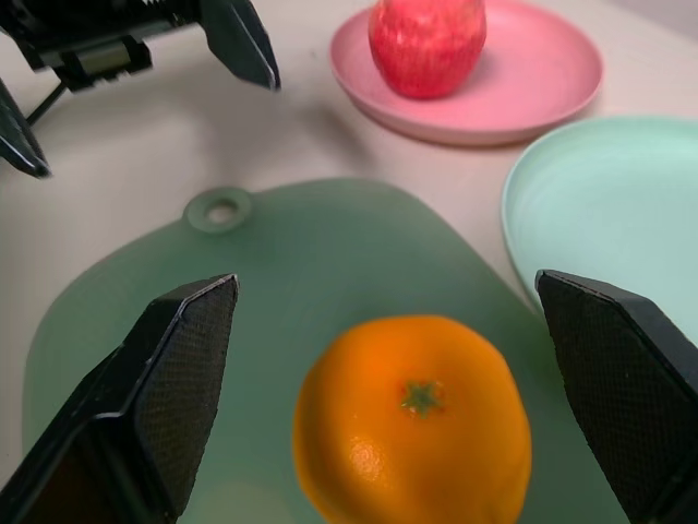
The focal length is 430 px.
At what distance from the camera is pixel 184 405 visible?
0.071 meters

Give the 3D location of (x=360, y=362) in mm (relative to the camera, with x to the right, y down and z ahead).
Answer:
(5, 31, 131)

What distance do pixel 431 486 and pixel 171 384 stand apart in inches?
2.99

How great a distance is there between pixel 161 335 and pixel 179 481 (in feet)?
0.078

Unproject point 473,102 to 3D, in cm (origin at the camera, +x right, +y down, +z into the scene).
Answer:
(9.3, -11.4, 30.8)

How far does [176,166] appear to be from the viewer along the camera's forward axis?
27.2 cm

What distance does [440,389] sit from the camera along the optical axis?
0.122m

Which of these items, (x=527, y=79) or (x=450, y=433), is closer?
(x=450, y=433)

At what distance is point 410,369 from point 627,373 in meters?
0.064

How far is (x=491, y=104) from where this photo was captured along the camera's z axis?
305mm

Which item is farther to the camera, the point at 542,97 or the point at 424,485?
the point at 542,97

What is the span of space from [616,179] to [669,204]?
0.031 meters

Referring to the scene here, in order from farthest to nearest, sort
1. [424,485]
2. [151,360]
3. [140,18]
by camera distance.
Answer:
[140,18] > [424,485] > [151,360]

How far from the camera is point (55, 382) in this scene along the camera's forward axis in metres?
0.183

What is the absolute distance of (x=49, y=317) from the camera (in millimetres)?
204

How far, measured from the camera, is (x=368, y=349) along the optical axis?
0.133 metres

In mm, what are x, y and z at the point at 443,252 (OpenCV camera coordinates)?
(52, -4, 225)

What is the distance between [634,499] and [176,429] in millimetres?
73

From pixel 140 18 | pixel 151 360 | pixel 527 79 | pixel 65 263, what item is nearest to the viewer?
pixel 151 360

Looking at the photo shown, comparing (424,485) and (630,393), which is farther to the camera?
(424,485)

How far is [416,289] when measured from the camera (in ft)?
0.691

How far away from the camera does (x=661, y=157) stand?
0.270m

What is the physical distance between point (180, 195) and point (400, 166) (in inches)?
5.32
